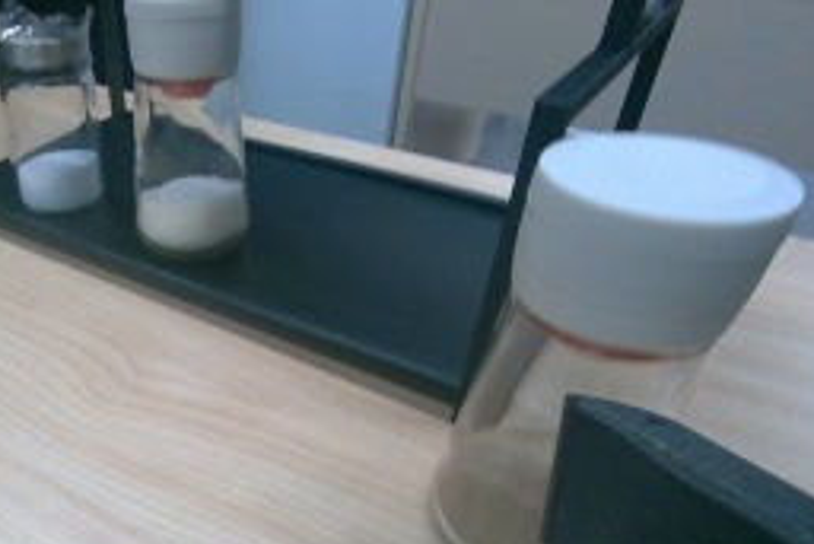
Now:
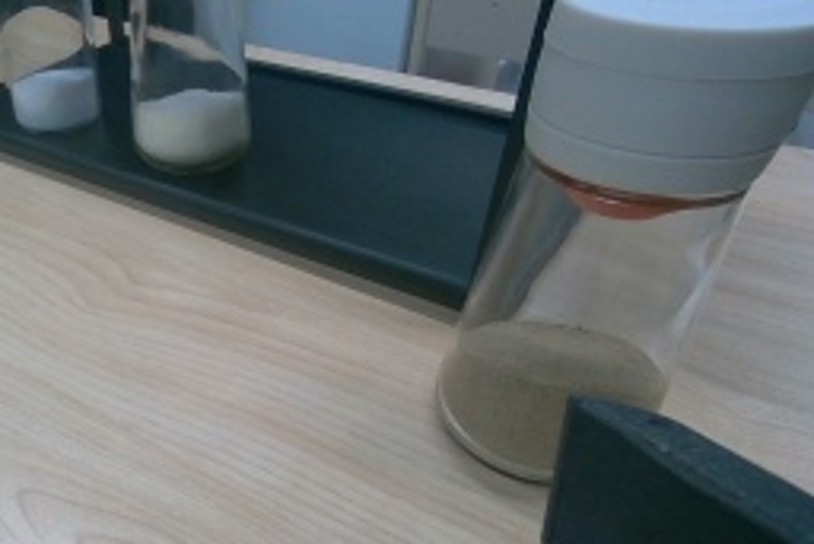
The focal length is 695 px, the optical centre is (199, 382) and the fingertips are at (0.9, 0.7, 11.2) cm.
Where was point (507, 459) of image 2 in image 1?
out of view
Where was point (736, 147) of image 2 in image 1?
[700, 313]
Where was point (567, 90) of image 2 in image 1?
[547, 252]
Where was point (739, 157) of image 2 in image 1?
[704, 321]
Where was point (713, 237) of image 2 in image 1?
[683, 380]
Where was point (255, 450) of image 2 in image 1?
out of view
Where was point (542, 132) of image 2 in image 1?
[525, 280]
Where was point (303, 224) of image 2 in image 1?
[302, 315]
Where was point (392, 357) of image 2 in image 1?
[389, 456]
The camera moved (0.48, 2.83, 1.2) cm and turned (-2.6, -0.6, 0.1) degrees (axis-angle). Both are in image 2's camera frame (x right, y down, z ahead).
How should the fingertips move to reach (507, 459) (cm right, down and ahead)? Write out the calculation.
Match in image 1: out of view, so can't triangulate
Depth ~ 22.5 cm
Right of the camera = (x - centre x) * depth / focal length = (507 - 199) * 22.5 / 695 = 10.0 cm
Down from the camera = (y - centre y) * depth / focal length = (459 - 382) * 22.5 / 695 = 2.5 cm
From the fingertips = (right, down, depth) - fingertips = (10.0, 2.5, 22.5) - (0.9, 0.7, 11.2) = (9.1, 1.8, 11.3) cm
If I closed now, would that point be between the fingertips? no
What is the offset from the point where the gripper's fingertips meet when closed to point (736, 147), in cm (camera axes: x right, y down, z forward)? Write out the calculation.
Match in image 1: (700, 313)
Lens distortion: small
Without the rotation = (700, 313) rotated by (2.6, 0.6, -0.1) degrees = (714, 279)
Parallax in y = 279 - 147 = 132 px
Pixels from centre = 279 - 382 = -103 px
Depth = (focal length * move down - pixels from centre * move ahead) / parallax = (695 * 2.83 - (-103) * 1.2) / 132 = (1966.85 - (-123.6)) / 132 = 2090.45 / 132 = 15.8 cm
Right of the camera = (x - centre x) * depth / focal length = (736 - 199) * 15.8 / 695 = 12.2 cm
Down from the camera = (y - centre y) * depth / focal length = (147 - 382) * 15.8 / 695 = -5.3 cm
From the fingertips = (right, down, depth) - fingertips = (12.2, -5.3, 15.8) - (0.9, 0.7, 11.2) = (11.3, -6.0, 4.6) cm
If I closed now, would that point be between the fingertips? no
